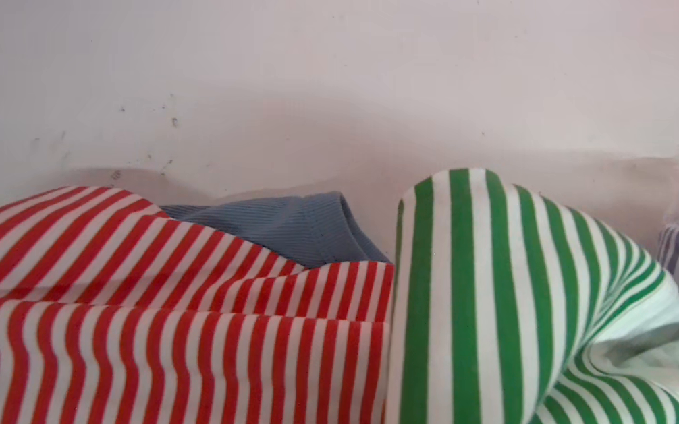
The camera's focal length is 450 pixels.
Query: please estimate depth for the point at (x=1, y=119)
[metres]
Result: I'd say 0.286 m.
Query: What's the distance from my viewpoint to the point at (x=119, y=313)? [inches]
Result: The point at (x=119, y=313) sits about 8.6 in away.
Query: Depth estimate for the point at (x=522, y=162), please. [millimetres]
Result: The point at (x=522, y=162) sits about 295 mm away.
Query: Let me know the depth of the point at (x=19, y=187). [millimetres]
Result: Maybe 270 mm.
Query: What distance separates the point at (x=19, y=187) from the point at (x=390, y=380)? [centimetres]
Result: Best guess: 25.5 cm.
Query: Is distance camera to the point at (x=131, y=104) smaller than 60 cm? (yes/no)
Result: yes
